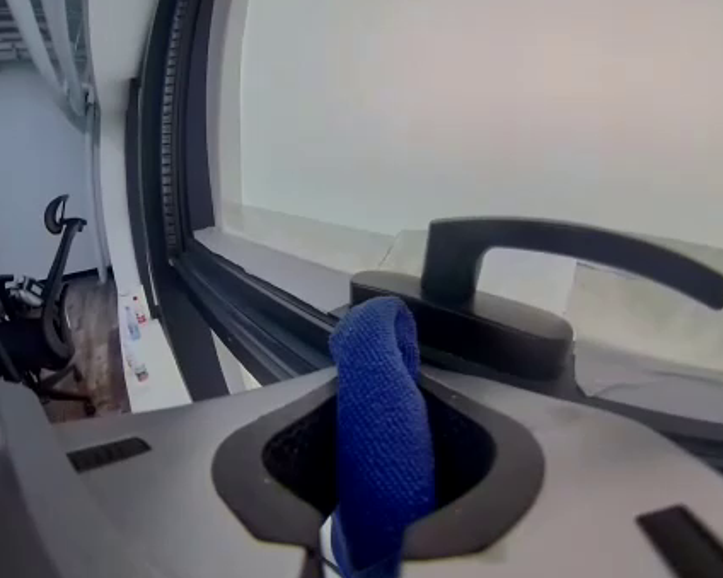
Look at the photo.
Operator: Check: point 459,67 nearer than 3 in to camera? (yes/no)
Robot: No
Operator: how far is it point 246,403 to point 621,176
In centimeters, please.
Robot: Around 16.8 cm
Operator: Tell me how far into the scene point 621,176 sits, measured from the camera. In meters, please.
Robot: Around 0.071 m
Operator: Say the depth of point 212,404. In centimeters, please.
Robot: Around 7.2 cm
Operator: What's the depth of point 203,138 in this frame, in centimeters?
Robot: Around 31.1 cm
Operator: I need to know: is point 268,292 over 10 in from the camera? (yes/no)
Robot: No
